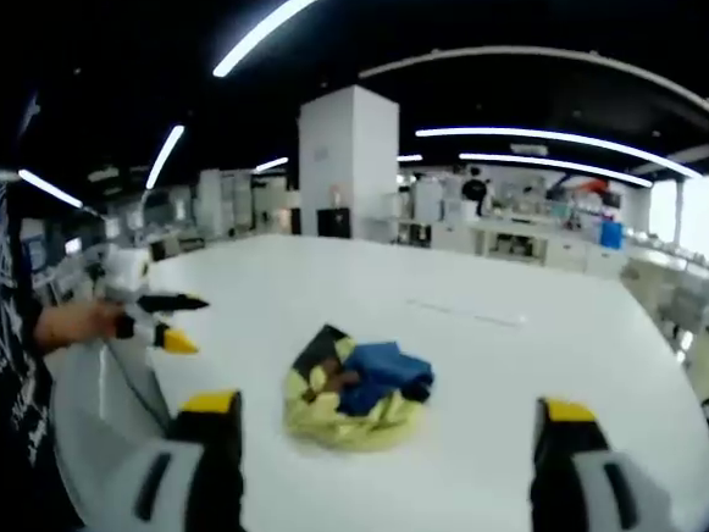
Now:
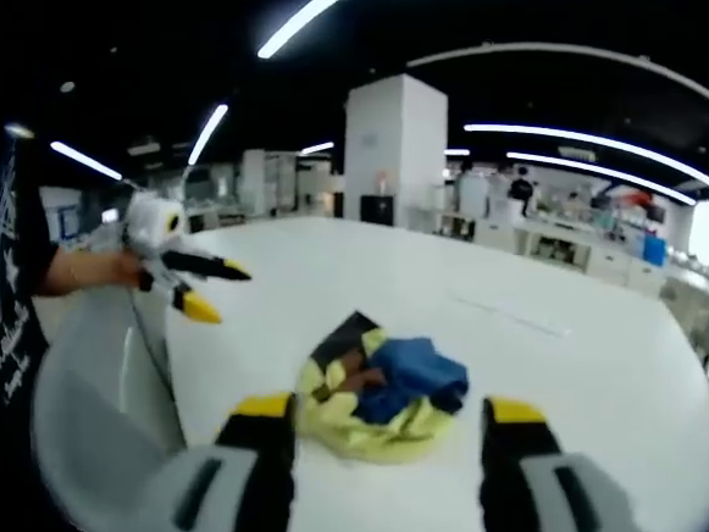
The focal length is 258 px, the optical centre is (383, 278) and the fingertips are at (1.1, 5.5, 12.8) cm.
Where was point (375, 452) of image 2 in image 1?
[361, 440]
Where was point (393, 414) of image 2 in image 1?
[371, 406]
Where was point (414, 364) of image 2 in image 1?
[383, 363]
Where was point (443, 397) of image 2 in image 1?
[412, 388]
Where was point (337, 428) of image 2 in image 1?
[325, 423]
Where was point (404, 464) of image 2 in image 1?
[385, 449]
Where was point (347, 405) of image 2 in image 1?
[331, 403]
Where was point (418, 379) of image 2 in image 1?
[388, 376]
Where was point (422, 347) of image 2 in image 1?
[389, 349]
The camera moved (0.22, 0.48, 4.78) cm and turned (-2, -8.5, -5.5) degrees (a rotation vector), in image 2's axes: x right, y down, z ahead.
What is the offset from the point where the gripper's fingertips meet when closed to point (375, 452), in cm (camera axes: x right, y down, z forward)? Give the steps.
Same point in image 1: (361, 440)
Lens distortion: too large to triangulate
Depth: about 21.1 cm
Right of the camera: about -0.8 cm
Down from the camera: about 17.0 cm
From the fingertips = (right, down, depth) - fingertips = (-0.8, 17.0, 21.1) - (1.1, 5.5, 12.8) = (-1.9, 11.5, 8.3) cm
Between the fingers? no
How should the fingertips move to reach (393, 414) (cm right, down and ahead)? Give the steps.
Same point in image 1: (371, 406)
Lens distortion: significant, but it mostly cancels in the depth
Without the rotation = (371, 406) rotated by (2, 8.5, 5.5) degrees = (398, 395)
Parallax in y = 395 - 414 = -19 px
Pixels from centre = 395 - 278 = 117 px
Depth = (focal length * move down - pixels from centre * move ahead) / parallax = (258 * 0.48 - 117 * 4.78) / (-19) = (123.84 - 559.26) / (-19) = -435.42 / (-19) = 22.9 cm
Right of the camera: about 1.0 cm
Down from the camera: about 13.4 cm
From the fingertips = (right, down, depth) - fingertips = (1.0, 13.4, 22.9) - (1.1, 5.5, 12.8) = (-0.1, 7.9, 10.1) cm
Between the fingers? no
